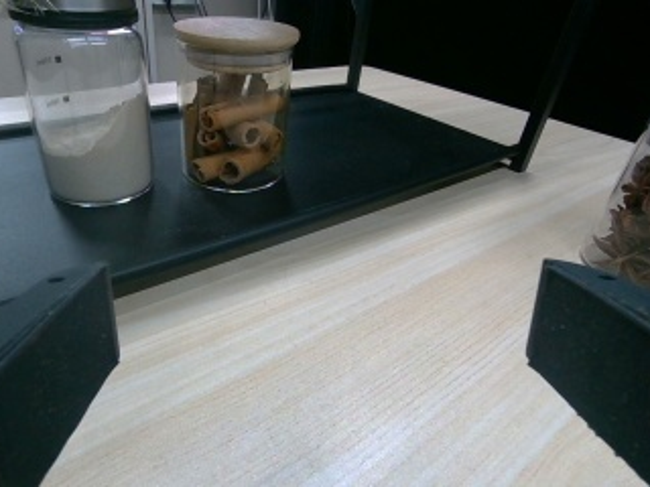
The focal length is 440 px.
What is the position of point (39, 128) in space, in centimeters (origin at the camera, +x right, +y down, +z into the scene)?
(-16.5, -6.7, 24.1)

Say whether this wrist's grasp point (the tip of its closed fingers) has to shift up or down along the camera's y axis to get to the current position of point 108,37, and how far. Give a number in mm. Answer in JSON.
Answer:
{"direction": "up", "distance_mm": 117}

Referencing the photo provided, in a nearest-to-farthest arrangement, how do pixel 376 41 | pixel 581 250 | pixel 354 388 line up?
pixel 354 388 < pixel 581 250 < pixel 376 41

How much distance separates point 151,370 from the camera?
178 mm

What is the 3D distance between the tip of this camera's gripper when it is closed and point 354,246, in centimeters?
16.5

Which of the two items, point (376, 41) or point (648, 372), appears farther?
point (376, 41)

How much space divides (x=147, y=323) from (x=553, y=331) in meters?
0.169

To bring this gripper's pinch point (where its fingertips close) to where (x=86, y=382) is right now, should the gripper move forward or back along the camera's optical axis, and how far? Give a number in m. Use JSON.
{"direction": "back", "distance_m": 0.039}

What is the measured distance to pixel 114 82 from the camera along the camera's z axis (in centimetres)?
23.4

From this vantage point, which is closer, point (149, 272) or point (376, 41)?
point (149, 272)

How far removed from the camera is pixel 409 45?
3.432 ft

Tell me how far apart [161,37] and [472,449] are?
191.3cm

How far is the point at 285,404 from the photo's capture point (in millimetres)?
174

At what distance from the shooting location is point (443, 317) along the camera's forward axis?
0.762 feet

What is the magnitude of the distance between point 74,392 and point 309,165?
295 millimetres

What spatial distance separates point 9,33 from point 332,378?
5.912 feet

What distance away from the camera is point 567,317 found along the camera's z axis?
8.6cm

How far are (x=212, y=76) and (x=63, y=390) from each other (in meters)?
0.238

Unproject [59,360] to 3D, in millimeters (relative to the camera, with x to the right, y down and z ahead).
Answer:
(-42, 19, 66)

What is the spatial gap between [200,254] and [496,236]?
20.1 centimetres

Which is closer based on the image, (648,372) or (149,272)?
(648,372)

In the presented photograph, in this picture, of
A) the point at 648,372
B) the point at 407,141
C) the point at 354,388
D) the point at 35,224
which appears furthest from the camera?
the point at 407,141

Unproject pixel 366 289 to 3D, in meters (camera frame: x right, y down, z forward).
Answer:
(0.022, 0.025, 0.243)

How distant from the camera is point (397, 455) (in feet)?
0.534

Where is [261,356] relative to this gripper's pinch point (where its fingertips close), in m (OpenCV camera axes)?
(-0.028, 0.042, 0.079)

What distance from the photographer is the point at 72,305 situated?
0.070m

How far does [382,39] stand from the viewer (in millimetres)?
1105
